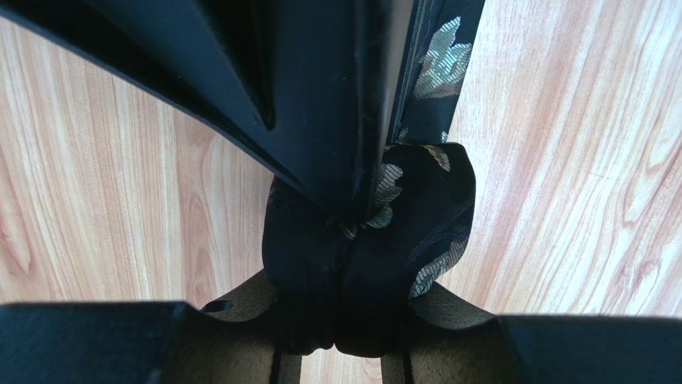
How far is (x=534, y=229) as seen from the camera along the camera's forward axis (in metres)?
0.15

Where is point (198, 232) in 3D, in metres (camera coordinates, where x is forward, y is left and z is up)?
(0.164, 0.070, -0.018)

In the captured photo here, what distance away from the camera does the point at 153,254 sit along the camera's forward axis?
6.70 inches

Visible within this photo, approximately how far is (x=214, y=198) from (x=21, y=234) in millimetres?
105

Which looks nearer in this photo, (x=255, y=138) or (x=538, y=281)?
(x=255, y=138)

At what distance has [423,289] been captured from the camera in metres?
0.09

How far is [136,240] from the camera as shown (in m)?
0.17

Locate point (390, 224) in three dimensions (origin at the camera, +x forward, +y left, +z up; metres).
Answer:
(0.089, -0.011, -0.007)

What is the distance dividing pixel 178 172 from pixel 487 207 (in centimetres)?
13.7

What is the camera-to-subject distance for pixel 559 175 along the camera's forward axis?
5.63 inches

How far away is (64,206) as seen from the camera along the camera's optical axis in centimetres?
16.3

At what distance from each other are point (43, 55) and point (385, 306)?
16.6 cm

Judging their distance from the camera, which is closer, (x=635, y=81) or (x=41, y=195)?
(x=635, y=81)

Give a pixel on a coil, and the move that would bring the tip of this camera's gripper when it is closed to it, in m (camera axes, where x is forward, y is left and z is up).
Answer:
(408, 232), offset (-0.062, -0.017, 0.010)

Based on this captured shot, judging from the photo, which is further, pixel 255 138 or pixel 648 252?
pixel 648 252

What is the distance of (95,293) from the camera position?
0.595 ft

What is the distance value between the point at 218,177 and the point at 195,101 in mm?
90

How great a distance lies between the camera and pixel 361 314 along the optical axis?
0.283 feet
